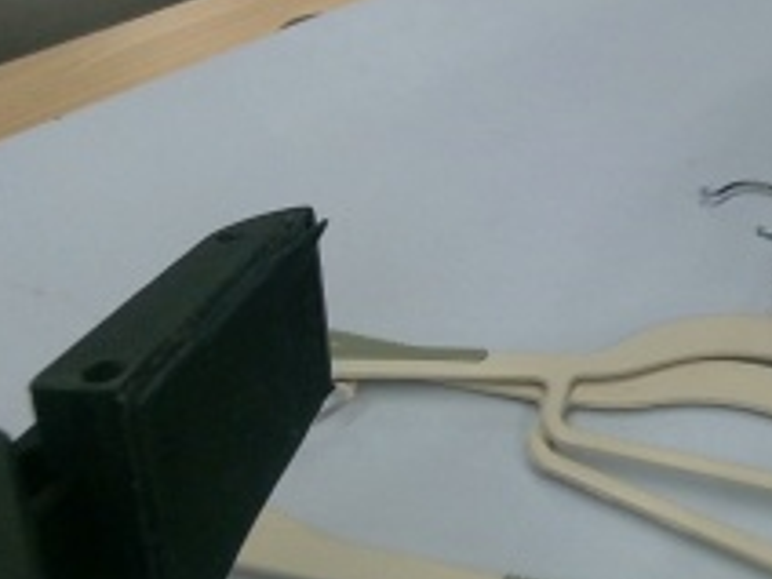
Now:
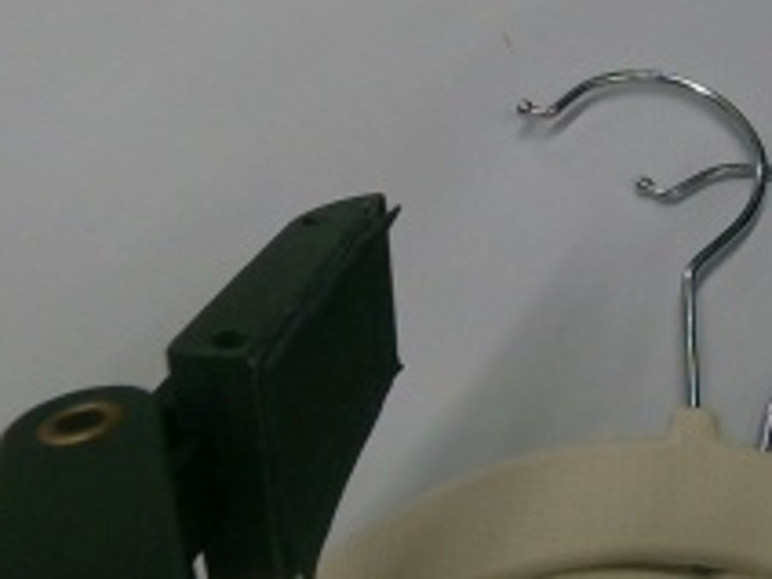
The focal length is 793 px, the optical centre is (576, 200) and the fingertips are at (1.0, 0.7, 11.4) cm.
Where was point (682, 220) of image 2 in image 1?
out of view
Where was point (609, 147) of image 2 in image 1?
[743, 213]
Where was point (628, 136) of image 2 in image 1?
[752, 210]
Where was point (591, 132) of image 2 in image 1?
[734, 206]
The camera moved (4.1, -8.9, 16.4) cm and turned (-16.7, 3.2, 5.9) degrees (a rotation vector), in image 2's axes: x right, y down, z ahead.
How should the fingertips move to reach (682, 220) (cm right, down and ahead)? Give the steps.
Same point in image 1: out of view, so can't triangulate
Depth ≈ 16.0 cm
Right of the camera = (x - centre x) · depth / focal length = (682 - 576) · 16.0 / 793 = 2.1 cm
Down from the camera = (y - centre y) · depth / focal length = (220 - 200) · 16.0 / 793 = 0.4 cm
From the fingertips = (right, down, depth) - fingertips = (2.1, 0.4, 16.0) - (1.0, 0.7, 11.4) = (1.1, -0.3, 4.6) cm
Between the fingers? no
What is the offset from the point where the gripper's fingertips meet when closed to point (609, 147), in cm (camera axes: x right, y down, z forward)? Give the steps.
Same point in image 1: (743, 213)
Lens distortion: small
Corrected for the turn = (743, 213) rotated by (16.7, -3.2, -5.9) degrees = (691, -38)
Shift in y = -38 - 147 = -185 px
Pixels from centre = -38 - 200 = -238 px
Depth = (focal length · move down - pixels from centre · move ahead) / shift = (793 · (-8.9) - (-238) · 16.4) / (-185) = (-7057.7 - (-3903.2)) / (-185) = -3154.5 / (-185) = 17.1 cm
Right of the camera = (x - centre x) · depth / focal length = (609 - 576) · 17.1 / 793 = 0.7 cm
Down from the camera = (y - centre y) · depth / focal length = (147 - 200) · 17.1 / 793 = -1.1 cm
From the fingertips = (right, down, depth) - fingertips = (0.7, -1.1, 17.1) - (1.0, 0.7, 11.4) = (-0.3, -1.8, 5.7) cm
Between the fingers? no
